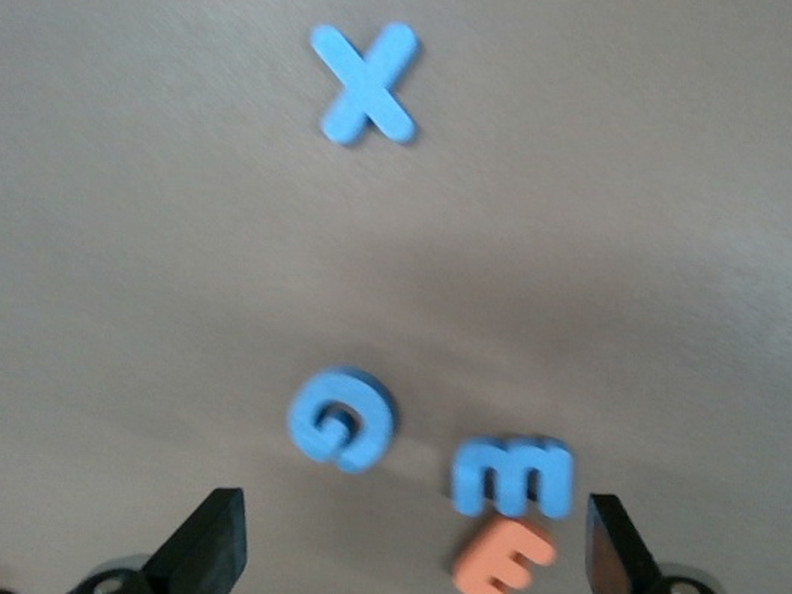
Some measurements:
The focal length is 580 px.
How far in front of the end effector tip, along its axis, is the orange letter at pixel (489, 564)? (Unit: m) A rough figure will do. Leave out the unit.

0.02

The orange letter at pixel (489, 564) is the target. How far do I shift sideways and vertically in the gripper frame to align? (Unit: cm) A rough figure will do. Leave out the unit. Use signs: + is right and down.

(2, 3)

